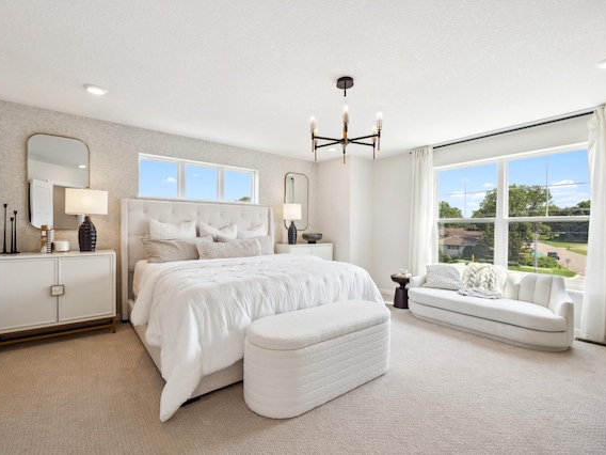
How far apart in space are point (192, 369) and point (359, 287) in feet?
5.96

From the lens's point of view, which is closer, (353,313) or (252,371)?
(252,371)

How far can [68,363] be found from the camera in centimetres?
255

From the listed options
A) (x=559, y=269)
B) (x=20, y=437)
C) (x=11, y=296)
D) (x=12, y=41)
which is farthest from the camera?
(x=559, y=269)

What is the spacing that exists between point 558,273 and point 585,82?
2.23 m

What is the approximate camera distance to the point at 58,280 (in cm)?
297

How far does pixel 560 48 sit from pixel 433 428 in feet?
8.88

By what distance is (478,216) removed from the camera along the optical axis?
448 centimetres

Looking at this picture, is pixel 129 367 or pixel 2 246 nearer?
pixel 129 367

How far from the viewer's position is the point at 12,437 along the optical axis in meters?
1.64

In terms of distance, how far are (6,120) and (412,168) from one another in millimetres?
5321

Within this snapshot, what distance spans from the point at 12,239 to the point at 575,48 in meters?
5.32

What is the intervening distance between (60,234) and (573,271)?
6.13 metres

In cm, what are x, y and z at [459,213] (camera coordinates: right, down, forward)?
(243, -22, 472)

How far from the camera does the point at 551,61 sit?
2.34m

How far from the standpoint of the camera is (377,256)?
565 centimetres

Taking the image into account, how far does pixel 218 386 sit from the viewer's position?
2.13 meters

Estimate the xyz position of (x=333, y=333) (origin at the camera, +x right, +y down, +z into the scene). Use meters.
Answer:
(0.21, 0.73, 2.07)

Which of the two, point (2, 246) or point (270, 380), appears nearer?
point (270, 380)

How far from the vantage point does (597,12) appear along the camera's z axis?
182 cm

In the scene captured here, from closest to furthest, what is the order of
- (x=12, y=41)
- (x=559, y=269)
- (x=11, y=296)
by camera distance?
1. (x=12, y=41)
2. (x=11, y=296)
3. (x=559, y=269)

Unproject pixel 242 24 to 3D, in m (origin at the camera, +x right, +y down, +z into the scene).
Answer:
(-0.39, -1.30, 1.91)

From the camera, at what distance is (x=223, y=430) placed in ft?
5.73
